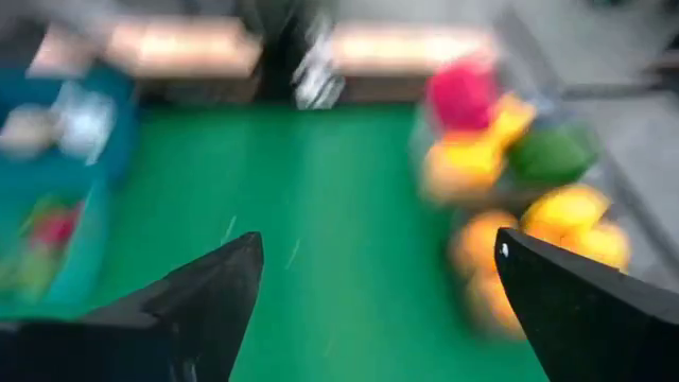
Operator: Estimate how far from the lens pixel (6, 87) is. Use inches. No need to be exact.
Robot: 15 inches
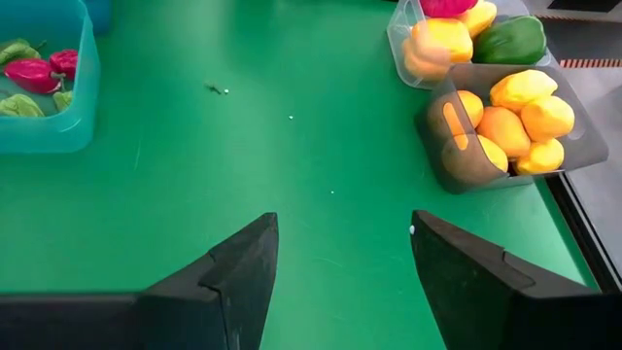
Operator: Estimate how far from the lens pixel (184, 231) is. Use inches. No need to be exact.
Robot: 11 inches
